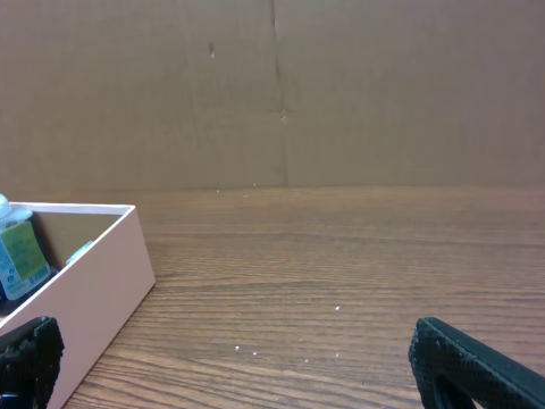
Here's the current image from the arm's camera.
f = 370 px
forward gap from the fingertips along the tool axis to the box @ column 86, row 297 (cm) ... 19
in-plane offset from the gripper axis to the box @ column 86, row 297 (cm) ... left: 13; down: 14
